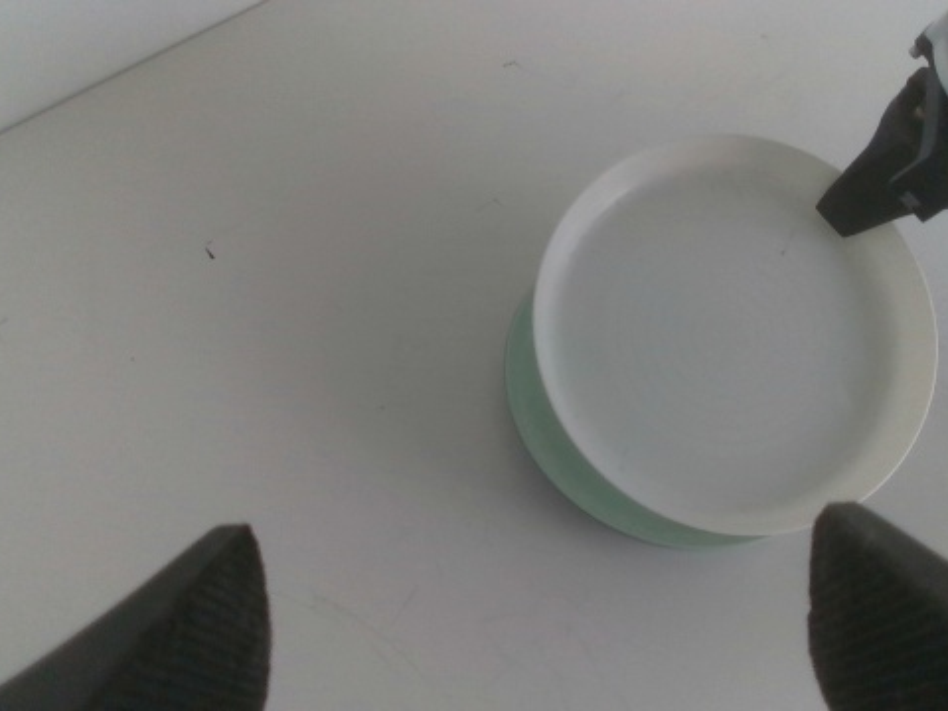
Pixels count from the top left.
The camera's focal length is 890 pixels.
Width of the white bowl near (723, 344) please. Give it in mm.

Just about 178 millimeters.

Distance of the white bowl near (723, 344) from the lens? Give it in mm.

Approximately 415 millimeters.

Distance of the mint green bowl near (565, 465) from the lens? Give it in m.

About 0.423 meters from the camera.

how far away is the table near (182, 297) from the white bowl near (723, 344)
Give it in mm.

Straight line: 292 millimeters.

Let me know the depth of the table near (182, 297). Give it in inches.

Close to 19.5 inches.

